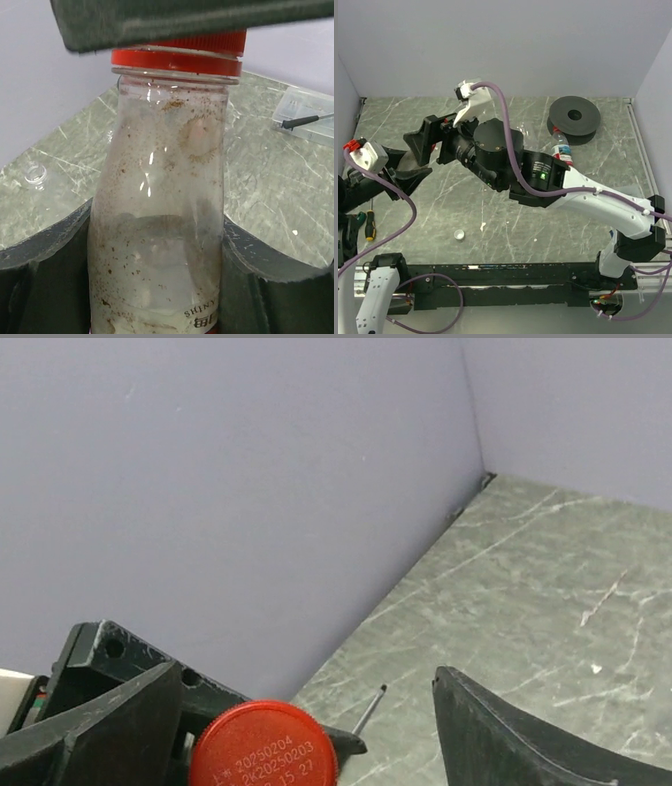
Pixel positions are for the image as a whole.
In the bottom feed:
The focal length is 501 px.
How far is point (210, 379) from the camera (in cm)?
54.1
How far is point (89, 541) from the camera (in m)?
0.52
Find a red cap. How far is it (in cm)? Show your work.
Location: (264, 776)
Endpoints: (188, 770), (336, 784)
Size in pixels = sqrt((336 - 188)**2 + (784 - 770)**2) = 149 px
Actual size ~ 3.9 cm
Depth = focal length * actual size / size in pixels = 501 * 3.9 / 149 = 13.1 cm
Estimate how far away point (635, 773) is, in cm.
7.0
